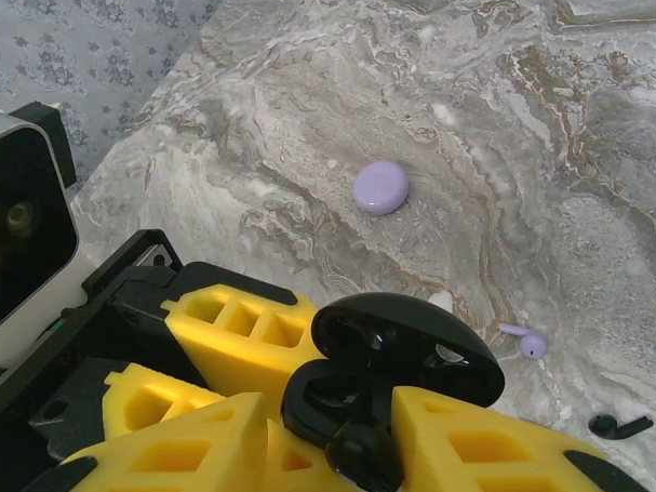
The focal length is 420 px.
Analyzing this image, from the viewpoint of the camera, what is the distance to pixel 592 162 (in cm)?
31.6

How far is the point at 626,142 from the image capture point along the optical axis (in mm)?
312

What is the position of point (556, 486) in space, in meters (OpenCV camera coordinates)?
(0.031, 0.032, 0.056)

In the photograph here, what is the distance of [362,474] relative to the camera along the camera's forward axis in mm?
82

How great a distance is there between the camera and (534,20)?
390 millimetres

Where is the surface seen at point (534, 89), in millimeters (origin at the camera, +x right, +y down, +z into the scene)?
(176, -134, 361)

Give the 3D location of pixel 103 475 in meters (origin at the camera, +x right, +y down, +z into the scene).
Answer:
(-0.032, 0.033, 0.060)

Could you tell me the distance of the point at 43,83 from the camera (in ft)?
1.840

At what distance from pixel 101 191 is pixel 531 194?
52.8 cm

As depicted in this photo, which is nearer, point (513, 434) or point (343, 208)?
point (513, 434)

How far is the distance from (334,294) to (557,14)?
323 millimetres

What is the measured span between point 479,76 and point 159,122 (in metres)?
0.418

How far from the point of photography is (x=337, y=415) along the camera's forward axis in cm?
9.8

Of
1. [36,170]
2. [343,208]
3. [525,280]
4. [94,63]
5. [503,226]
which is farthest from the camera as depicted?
[94,63]

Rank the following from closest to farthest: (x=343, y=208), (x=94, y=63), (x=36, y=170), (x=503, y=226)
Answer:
(x=36, y=170) → (x=503, y=226) → (x=343, y=208) → (x=94, y=63)

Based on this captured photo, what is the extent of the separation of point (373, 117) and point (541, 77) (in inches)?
5.99

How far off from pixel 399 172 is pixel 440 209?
4.7 cm

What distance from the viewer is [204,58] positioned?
597 mm

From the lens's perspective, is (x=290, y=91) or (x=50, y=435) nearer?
(x=50, y=435)

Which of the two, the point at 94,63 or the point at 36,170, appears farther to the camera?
the point at 94,63

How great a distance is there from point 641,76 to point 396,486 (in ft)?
1.247

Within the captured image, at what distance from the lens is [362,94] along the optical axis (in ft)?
1.448

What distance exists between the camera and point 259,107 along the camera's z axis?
1.647ft
